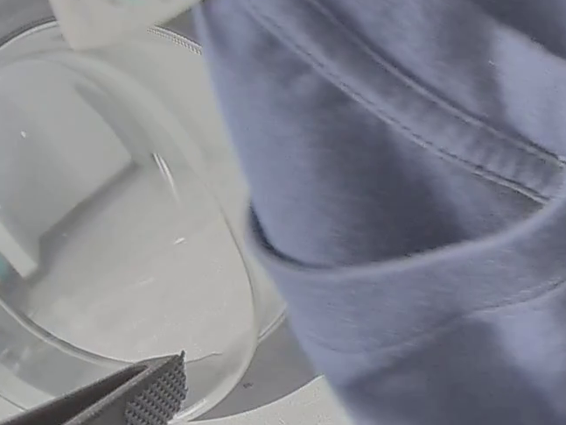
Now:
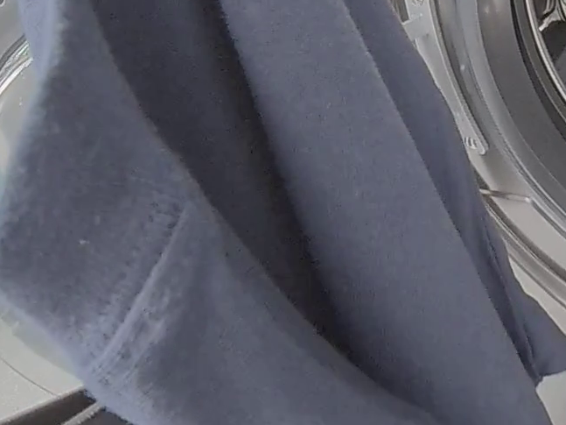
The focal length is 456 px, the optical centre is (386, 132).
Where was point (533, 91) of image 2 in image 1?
hidden
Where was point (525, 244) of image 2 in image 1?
hidden
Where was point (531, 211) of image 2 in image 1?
hidden
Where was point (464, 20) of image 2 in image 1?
out of view
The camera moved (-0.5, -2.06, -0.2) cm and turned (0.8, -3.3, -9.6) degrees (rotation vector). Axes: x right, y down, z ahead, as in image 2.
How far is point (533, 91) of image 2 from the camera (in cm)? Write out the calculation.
In image 1: hidden, so can't triangulate
Depth ≈ 32.2 cm
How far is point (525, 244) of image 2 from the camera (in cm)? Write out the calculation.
In image 1: hidden, so can't triangulate
Depth ≈ 35.5 cm
